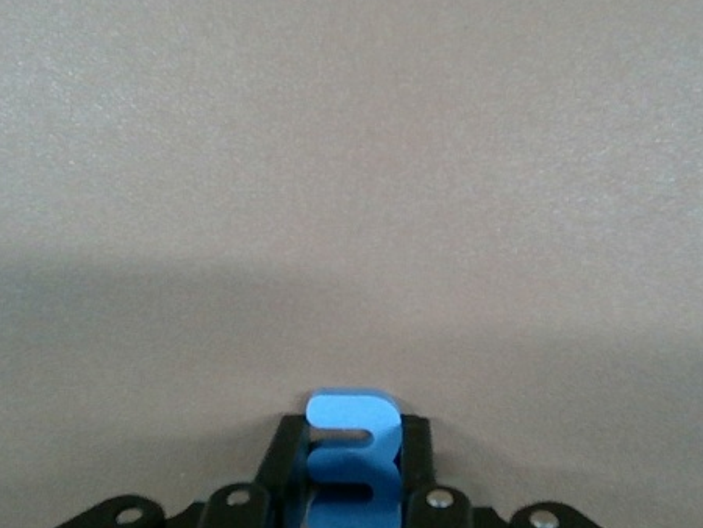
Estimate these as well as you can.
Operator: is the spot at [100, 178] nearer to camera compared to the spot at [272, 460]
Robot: nope
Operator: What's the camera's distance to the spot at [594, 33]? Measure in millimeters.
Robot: approx. 150 mm
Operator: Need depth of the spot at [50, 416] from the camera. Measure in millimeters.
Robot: approx. 165 mm
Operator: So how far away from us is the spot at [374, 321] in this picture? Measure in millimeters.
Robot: approx. 158 mm
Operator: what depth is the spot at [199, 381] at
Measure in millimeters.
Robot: approx. 162 mm
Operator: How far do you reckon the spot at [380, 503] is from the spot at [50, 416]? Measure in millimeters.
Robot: approx. 89 mm
